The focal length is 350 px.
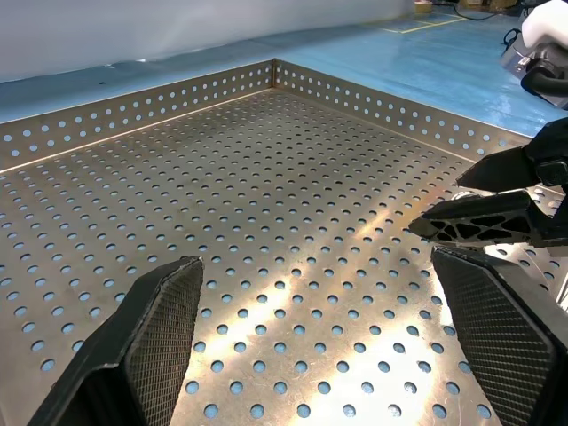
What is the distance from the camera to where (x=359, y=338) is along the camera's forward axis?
195mm

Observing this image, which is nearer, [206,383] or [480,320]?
[480,320]

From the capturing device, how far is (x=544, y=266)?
0.789 feet

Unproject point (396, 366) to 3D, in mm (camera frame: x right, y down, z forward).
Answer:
(59, 79, 183)

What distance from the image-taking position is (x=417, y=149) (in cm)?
37.4

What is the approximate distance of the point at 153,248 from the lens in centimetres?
24.1

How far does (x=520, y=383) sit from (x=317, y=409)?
0.118 m

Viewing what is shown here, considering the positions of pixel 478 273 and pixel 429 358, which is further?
pixel 429 358

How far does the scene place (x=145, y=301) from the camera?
0.238ft

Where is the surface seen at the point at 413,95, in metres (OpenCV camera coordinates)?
(0.181, -0.168, 0.491)

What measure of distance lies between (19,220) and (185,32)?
1.427ft

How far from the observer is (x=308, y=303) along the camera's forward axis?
0.692 ft

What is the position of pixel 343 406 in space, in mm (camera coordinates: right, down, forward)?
(28, 91, 166)

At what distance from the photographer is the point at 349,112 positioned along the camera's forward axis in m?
0.430

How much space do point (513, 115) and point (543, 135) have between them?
325mm

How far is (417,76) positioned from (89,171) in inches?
19.43

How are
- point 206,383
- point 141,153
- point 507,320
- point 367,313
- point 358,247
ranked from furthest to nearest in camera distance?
point 141,153, point 358,247, point 367,313, point 206,383, point 507,320

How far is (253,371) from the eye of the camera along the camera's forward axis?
17.6 cm

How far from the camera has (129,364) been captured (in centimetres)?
6.1

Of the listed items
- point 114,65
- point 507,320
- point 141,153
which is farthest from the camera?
point 114,65

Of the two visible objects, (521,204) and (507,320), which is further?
(521,204)

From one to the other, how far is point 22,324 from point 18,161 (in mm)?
185

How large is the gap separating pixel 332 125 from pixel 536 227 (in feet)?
0.887
